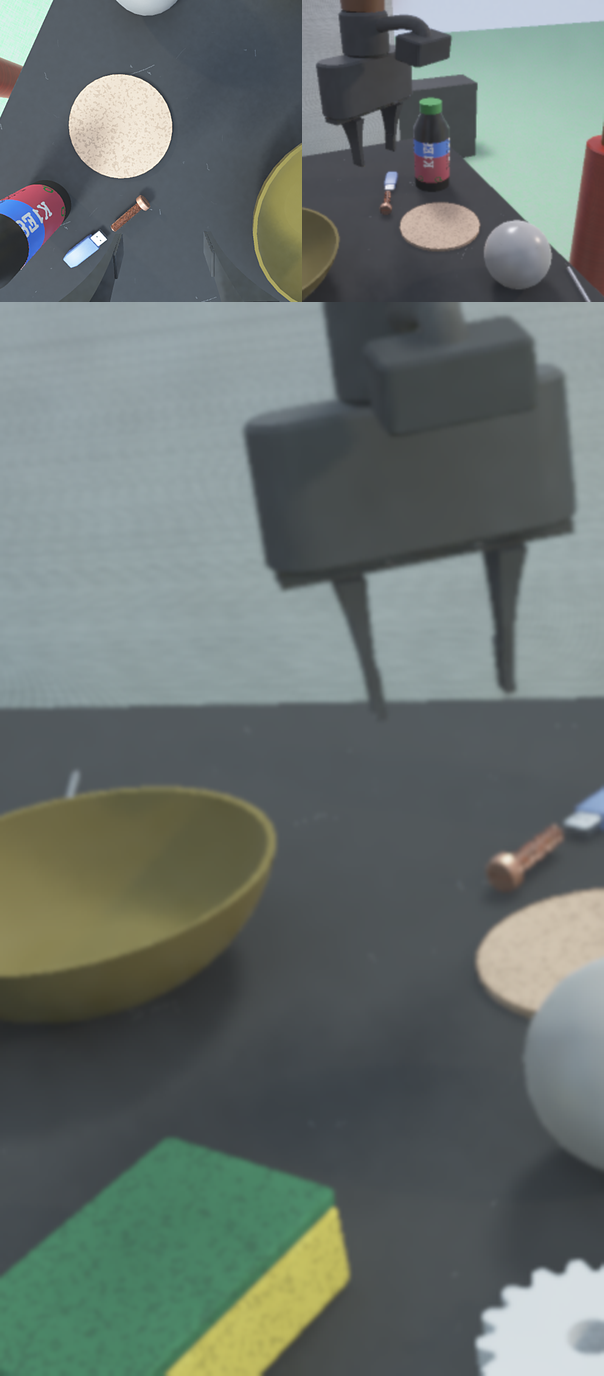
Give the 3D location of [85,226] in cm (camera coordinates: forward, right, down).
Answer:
(22.9, -6.8, 7.8)

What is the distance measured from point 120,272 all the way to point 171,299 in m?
0.063

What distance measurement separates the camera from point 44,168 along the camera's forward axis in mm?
221

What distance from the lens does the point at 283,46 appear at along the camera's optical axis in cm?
19.7

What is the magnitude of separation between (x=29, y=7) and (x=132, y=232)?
88.4cm

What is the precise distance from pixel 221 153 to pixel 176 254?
115 mm

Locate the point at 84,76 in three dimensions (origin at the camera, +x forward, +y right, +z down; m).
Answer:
(0.207, -0.061, -0.069)

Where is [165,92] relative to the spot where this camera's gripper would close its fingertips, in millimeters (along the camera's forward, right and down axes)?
(75, 7, -110)

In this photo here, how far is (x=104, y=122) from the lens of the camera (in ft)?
0.684

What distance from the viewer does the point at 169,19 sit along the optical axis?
19.7 cm

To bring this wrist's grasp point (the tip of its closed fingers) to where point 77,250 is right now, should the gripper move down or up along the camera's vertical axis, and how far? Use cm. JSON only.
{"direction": "down", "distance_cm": 4.6}

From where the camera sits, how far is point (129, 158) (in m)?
0.213

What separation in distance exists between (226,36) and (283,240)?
204 mm

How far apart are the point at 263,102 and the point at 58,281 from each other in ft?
0.915

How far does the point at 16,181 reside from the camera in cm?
22.4

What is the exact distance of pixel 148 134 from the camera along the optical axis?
0.209 metres

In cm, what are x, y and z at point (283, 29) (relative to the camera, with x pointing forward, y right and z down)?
(19.5, 11.9, -10.9)

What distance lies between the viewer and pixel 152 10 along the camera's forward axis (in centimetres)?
16.5

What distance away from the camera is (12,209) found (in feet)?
0.514

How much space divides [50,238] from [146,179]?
0.387ft
